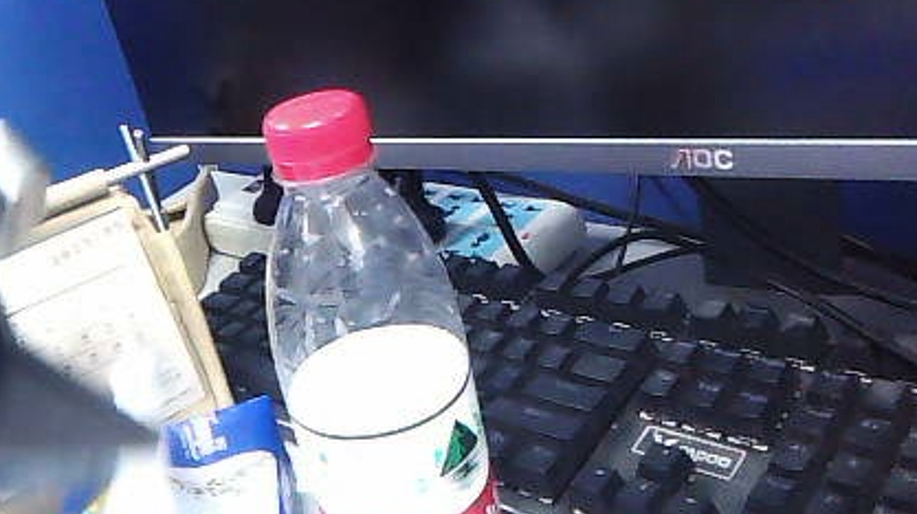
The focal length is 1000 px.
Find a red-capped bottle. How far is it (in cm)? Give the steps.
Location: (363, 315)
Opposite edges: (285, 396), (467, 353)
Size in pixels = √((467 - 285)² + (396 - 353)²) = 187 px
True size ≈ 6.1 cm
Depth = focal length × true size / size in pixels = 1000 × 6.1 / 187 = 32.6 cm
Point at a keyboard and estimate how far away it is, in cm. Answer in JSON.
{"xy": [731, 455], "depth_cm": 39.4}
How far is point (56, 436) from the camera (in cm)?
33.5
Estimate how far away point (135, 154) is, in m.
0.539
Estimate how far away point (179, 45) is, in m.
0.531
